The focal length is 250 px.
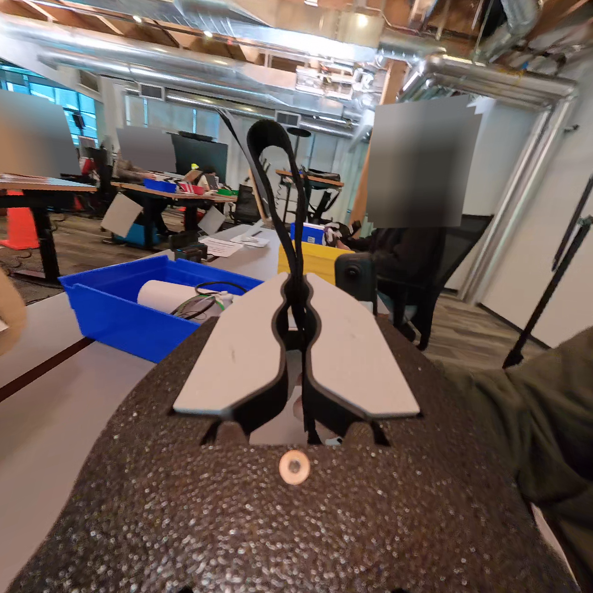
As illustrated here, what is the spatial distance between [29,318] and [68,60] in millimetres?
7725

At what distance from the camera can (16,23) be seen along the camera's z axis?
425.9cm

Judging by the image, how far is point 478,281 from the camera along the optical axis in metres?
3.519

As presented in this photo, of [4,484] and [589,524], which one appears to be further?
[589,524]

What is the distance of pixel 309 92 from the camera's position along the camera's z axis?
15.489 feet

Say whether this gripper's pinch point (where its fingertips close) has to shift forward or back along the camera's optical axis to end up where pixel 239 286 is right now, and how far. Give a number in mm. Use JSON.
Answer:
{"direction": "forward", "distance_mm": 370}

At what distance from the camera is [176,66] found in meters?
4.696

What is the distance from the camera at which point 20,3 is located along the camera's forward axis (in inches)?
168.40

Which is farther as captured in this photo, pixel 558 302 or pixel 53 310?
pixel 558 302

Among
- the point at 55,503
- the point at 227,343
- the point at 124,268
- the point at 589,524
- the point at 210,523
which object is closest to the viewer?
the point at 210,523

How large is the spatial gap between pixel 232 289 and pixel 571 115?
14.031 feet

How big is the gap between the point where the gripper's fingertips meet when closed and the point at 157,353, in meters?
0.322

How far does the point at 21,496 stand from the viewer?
21.2 cm

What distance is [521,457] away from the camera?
293 mm

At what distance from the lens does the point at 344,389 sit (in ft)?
0.224

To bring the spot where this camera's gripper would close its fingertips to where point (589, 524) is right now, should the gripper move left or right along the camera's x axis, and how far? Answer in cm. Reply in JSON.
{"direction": "right", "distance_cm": 29.0}

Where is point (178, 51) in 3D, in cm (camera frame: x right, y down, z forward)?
(-211.9, -439.0, 446.2)

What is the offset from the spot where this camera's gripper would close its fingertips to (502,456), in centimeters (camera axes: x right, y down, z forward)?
(24.2, 19.8, 14.9)

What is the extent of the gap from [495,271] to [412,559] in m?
4.301

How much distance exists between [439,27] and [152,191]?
146.67 inches

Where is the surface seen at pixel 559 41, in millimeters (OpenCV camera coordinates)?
(2570, -2491, 2428)

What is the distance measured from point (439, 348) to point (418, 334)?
96.5 centimetres

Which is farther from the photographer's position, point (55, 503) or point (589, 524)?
point (589, 524)

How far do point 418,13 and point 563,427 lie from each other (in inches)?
167.97

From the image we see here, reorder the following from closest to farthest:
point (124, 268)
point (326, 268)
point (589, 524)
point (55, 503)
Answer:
point (55, 503) → point (589, 524) → point (124, 268) → point (326, 268)

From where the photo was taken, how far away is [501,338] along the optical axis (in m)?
2.612

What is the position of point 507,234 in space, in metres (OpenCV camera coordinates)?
(2.709, -0.794, 3.189)
